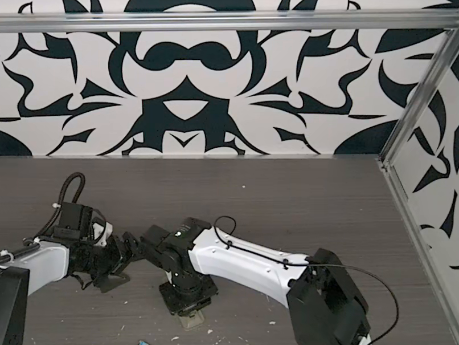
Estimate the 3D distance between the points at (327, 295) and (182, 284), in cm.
25.7
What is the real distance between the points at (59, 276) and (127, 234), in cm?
21.7
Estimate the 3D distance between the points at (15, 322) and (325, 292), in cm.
41.3
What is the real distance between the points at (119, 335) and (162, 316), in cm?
9.8
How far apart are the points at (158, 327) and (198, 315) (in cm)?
8.9
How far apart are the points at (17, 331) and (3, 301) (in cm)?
5.0
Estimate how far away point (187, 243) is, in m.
0.67
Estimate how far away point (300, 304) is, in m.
0.53
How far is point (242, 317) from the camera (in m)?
0.93
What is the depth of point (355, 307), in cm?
57.1
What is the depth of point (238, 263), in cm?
61.3
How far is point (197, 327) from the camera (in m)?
0.91
